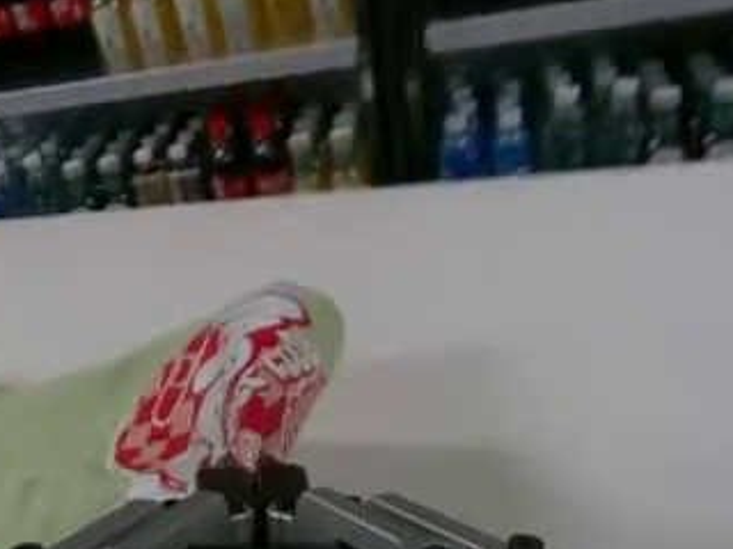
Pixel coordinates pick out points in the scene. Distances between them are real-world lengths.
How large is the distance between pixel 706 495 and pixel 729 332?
0.338ft

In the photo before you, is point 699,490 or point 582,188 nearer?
point 699,490

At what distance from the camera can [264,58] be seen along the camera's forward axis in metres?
1.211

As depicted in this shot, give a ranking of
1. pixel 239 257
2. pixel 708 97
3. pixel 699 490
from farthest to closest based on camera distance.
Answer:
1. pixel 708 97
2. pixel 239 257
3. pixel 699 490

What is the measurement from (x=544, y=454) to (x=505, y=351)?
7.0 cm

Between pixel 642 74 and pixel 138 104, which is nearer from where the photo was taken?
pixel 642 74

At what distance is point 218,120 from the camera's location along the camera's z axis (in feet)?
4.436

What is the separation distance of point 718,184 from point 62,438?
0.403 metres

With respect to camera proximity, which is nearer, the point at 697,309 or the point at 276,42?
the point at 697,309

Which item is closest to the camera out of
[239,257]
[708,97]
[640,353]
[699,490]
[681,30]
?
[699,490]

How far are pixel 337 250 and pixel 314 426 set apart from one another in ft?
0.520

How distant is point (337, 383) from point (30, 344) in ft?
0.643

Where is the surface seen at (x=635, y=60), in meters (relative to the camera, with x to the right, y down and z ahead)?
(0.427, -0.346, 1.347)

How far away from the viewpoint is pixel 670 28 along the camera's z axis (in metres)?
1.379

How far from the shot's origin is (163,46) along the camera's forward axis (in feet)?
4.052

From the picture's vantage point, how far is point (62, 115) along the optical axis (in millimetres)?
1537

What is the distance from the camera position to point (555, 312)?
15.94 inches

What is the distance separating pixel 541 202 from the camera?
19.77 inches

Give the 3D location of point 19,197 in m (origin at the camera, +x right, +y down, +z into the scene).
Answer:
(-0.667, -0.150, 1.380)

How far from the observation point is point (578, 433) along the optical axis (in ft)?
1.084

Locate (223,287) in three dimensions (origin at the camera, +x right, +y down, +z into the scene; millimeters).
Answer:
(-88, 8, 458)

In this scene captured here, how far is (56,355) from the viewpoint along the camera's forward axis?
1.370 feet

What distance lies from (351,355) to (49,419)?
15.8 cm
